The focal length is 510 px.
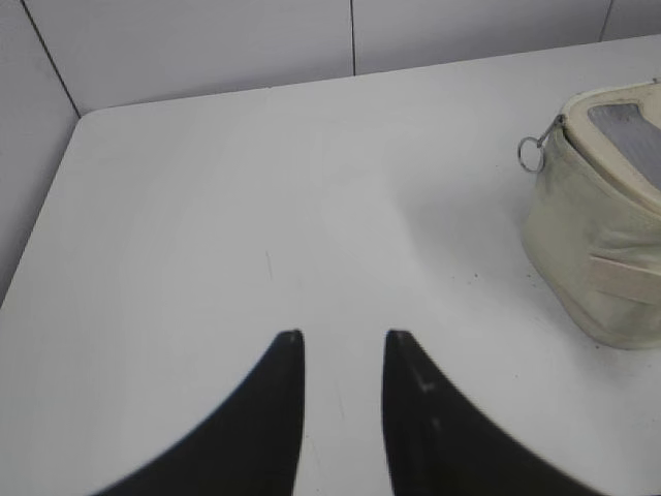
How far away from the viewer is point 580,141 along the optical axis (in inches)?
13.93

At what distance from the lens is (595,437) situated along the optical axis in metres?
0.357

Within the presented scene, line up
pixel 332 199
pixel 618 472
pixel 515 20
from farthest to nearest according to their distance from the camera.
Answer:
pixel 515 20 → pixel 332 199 → pixel 618 472

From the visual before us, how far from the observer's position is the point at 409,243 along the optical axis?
0.490 m

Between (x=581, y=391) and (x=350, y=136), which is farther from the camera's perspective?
(x=350, y=136)

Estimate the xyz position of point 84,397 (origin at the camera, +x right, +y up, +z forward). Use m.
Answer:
(-0.199, -0.134, 0.413)

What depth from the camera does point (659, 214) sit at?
314 mm

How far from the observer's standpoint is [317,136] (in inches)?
24.26

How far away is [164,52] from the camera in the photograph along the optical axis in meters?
0.681

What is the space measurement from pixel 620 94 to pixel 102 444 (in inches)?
18.71

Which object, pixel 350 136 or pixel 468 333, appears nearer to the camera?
pixel 468 333

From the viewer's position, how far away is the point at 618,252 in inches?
14.07

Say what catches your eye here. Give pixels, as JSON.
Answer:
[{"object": "small zipper ring", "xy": [530, 155]}]

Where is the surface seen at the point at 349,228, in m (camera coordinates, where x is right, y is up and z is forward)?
(0.019, 0.002, 0.510)

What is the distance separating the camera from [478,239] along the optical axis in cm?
48.5

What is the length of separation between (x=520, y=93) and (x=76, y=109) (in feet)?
1.944

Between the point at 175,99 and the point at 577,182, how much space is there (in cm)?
53.9

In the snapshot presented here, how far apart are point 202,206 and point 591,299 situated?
0.385 m
